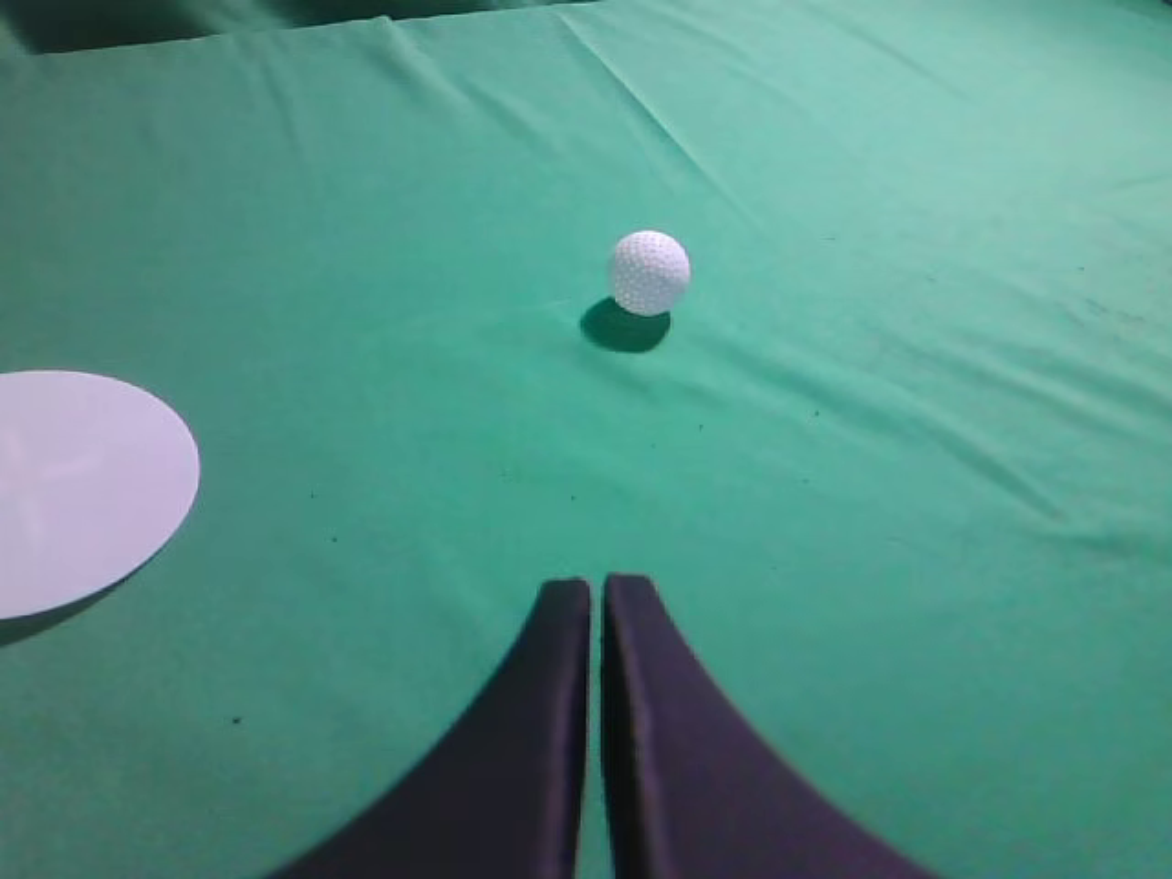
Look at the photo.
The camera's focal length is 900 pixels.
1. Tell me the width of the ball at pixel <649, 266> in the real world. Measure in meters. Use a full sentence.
From the image, the width of the ball at pixel <649, 266> is estimated at 0.036 m.
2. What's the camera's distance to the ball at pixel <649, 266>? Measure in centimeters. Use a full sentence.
Looking through the camera, the ball at pixel <649, 266> is about 41.1 cm away.
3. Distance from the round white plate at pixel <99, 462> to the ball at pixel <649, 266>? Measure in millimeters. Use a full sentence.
The distance of the ball at pixel <649, 266> from the round white plate at pixel <99, 462> is about 239 mm.
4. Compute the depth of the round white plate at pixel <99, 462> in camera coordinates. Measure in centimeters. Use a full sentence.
The depth of the round white plate at pixel <99, 462> is 34.4 cm.
